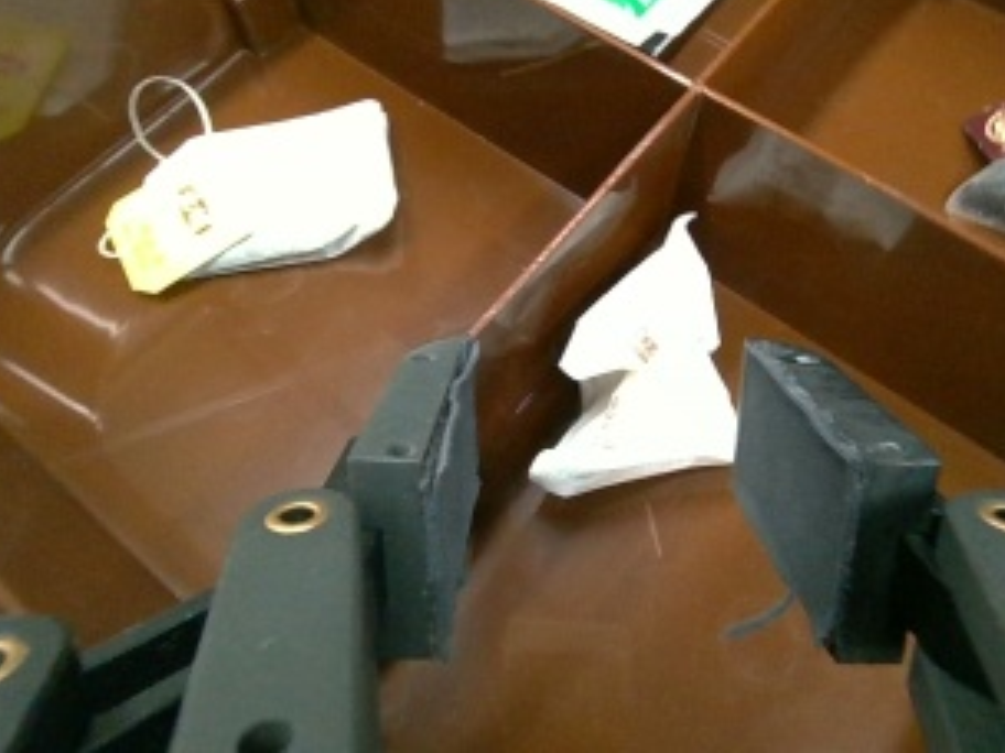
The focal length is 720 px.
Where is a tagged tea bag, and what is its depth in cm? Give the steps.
Location: (269, 196)
Opposite edges: (110, 215), (389, 160)
Size in pixels = √((389 - 110)² + (215 - 160)²) = 284 px
Physical size ≈ 6.5 cm
Depth = focal length × physical size / size in pixels = 720 × 6.5 / 284 = 16.5 cm
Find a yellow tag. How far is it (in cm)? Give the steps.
Location: (166, 232)
Opposite edges: (120, 257), (207, 203)
Size in pixels = √((207 - 120)² + (257 - 203)²) = 102 px
Physical size ≈ 2.3 cm
Depth = focal length × physical size / size in pixels = 720 × 2.3 / 102 = 16.2 cm
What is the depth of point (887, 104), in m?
0.186
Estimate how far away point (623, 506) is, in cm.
14.3
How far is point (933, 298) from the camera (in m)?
0.129
